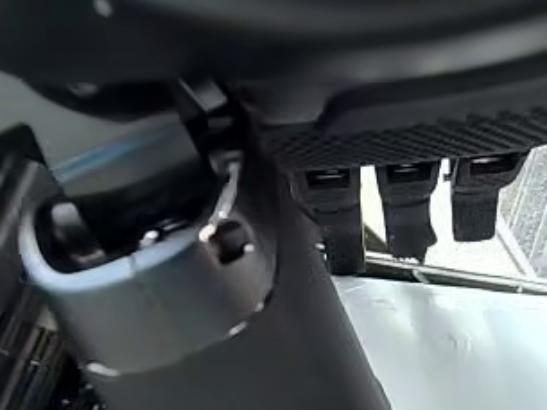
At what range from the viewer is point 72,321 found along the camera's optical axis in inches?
2.30

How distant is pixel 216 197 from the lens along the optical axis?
0.06 metres

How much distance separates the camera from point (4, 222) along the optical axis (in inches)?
7.53

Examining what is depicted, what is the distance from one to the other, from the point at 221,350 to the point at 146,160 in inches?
0.86

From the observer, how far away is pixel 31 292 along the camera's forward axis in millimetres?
204

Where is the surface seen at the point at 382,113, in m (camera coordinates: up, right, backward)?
(0.010, 0.013, -0.064)

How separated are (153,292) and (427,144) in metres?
0.04

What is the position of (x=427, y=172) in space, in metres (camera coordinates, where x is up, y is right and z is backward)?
(0.007, 0.035, -0.122)

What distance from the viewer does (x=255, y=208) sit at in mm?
62

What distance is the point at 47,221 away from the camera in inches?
2.46

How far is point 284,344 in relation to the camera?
0.206 feet

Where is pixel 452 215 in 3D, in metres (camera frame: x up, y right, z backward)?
(-0.003, 0.048, -0.143)

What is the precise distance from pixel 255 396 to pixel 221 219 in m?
0.02

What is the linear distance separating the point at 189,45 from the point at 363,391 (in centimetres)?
5.1

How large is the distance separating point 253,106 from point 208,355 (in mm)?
28

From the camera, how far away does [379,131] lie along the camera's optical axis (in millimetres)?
69

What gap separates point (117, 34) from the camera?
0.05m

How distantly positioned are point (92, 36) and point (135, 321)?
0.087 ft
